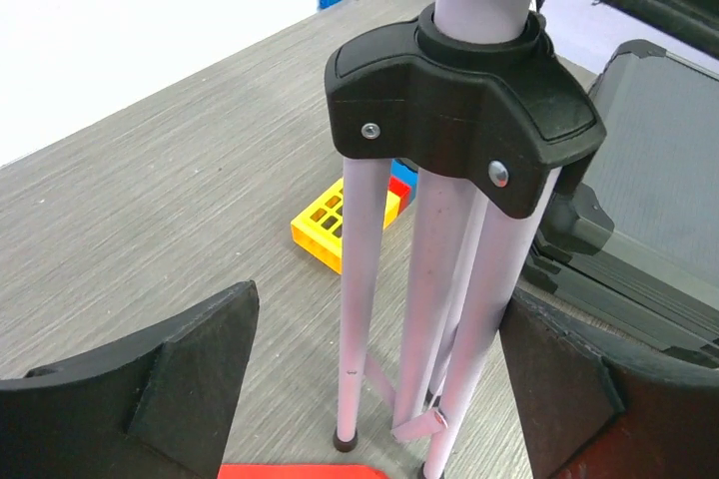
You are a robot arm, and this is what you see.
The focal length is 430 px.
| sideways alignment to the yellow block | 0.060 m to the left |
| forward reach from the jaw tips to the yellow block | 0.198 m |
